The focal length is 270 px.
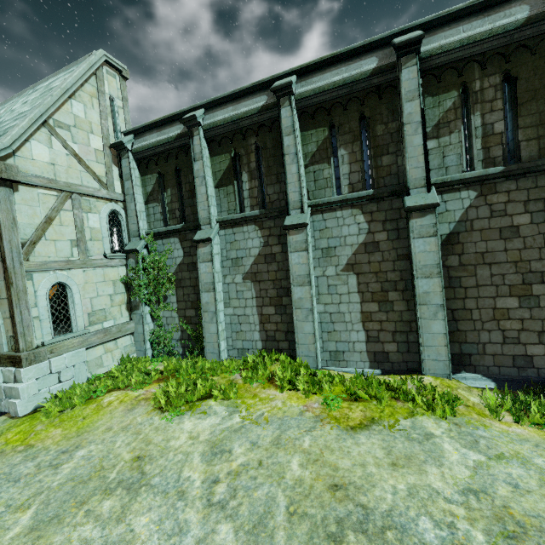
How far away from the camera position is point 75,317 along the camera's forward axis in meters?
9.85

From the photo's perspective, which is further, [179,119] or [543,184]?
[179,119]

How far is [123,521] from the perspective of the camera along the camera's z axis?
14.5 ft

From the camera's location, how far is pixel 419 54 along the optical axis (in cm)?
775

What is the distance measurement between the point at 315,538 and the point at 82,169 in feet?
42.5

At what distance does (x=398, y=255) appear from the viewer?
8.46 meters

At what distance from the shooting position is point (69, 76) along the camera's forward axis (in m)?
10.5

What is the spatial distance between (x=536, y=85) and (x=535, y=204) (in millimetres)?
3085

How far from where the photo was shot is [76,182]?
1031 centimetres

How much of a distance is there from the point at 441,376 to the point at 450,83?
829 centimetres

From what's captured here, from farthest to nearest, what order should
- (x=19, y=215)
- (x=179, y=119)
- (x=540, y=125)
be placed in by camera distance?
(x=179, y=119) → (x=19, y=215) → (x=540, y=125)

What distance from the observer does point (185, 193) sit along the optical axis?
37.3 ft

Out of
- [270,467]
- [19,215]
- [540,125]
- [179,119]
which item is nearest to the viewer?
[270,467]

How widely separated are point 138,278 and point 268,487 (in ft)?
32.1

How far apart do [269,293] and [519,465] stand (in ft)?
24.1

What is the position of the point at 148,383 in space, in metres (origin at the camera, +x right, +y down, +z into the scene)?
(-3.98, 3.57, 8.76)

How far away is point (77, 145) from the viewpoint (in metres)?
10.5

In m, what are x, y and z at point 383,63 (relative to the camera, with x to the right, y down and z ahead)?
(3.35, -6.29, 8.20)

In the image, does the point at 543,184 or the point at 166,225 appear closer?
the point at 543,184

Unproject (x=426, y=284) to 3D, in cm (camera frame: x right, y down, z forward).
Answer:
(435, 35, 771)

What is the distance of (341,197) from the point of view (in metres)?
8.95

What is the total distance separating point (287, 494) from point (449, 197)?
8.36 meters

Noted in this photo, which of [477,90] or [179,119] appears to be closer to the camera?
[477,90]
